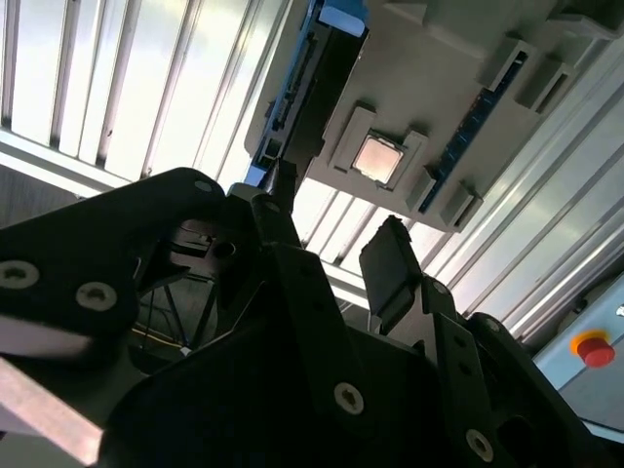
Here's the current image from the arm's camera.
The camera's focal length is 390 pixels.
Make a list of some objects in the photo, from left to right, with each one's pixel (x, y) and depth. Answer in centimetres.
black and blue plastic part: [349, 17], 13.4 cm
red emergency stop button: [596, 352], 37.3 cm

